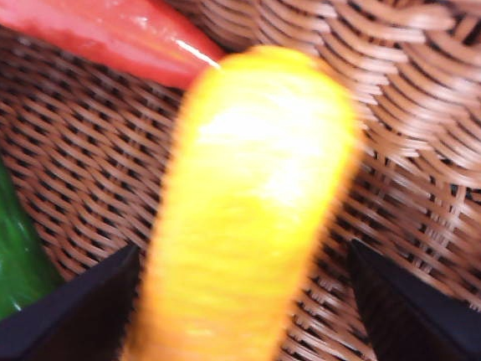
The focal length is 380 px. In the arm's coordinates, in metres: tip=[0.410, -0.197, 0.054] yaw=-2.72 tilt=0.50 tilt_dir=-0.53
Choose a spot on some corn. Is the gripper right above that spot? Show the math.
Corn: at (250, 211)
Going straight down, the gripper lands at: (247, 251)
Offset right in the picture ≈ 0.011 m
Offset up in the picture ≈ 0.016 m
Picture right, in the arm's axes = (cos(yaw), sin(yaw)) = (cos(-2.72), sin(-2.72)) = (-0.912, -0.409)
Picture up, in the arm's axes = (-sin(yaw), cos(yaw)) = (0.409, -0.912)
Move = offset right · picture right + offset up · picture up = 0.011 · (-0.912, -0.409) + 0.016 · (0.409, -0.912) = (-0.003, -0.019) m
New position = tip + move = (0.410, -0.197) + (-0.003, -0.019) = (0.407, -0.216) m
Distance to move = √((-0.003)² + (-0.019)²) = 0.019 m
Lined up (within 0.02 m)? 0.019 < 0.02, so yes
